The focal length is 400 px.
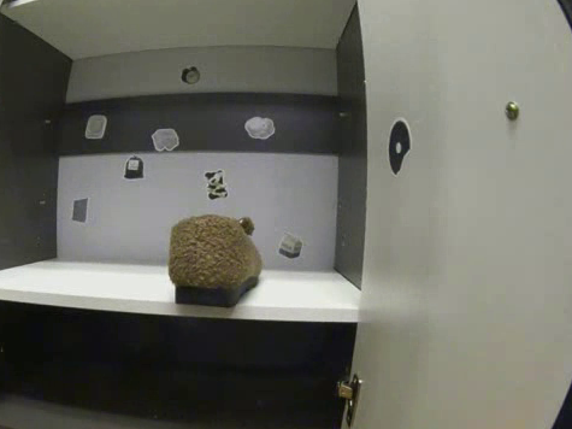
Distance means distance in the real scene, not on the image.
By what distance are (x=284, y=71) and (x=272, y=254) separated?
381 millimetres

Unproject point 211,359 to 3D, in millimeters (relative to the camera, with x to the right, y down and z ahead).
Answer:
(-124, 279, 602)

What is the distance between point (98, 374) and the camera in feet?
1.62

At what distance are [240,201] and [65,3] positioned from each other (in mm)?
492

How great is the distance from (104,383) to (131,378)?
4.6cm

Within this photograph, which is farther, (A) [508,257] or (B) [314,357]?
(B) [314,357]

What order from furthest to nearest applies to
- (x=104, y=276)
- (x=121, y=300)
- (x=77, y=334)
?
(x=77, y=334) > (x=104, y=276) > (x=121, y=300)

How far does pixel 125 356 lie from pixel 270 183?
427 millimetres

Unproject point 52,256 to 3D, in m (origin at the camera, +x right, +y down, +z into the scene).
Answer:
(-0.429, 0.076, 0.612)

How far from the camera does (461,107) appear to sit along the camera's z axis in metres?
0.19

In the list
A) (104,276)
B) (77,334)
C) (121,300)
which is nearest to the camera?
(121,300)

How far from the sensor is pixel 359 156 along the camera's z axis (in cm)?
49.7

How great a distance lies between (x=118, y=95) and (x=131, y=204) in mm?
240

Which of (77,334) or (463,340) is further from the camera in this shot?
(77,334)

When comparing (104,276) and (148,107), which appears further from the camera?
(148,107)

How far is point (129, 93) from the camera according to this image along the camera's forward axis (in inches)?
25.53

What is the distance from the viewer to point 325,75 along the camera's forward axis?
67.2 cm

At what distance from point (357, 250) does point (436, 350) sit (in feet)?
0.95

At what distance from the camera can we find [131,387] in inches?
18.60

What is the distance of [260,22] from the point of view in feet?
1.89

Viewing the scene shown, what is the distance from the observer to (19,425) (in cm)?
31.2

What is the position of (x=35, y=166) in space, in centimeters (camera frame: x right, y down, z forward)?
(-42.1, -10.8, 55.4)

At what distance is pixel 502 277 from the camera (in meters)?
0.15
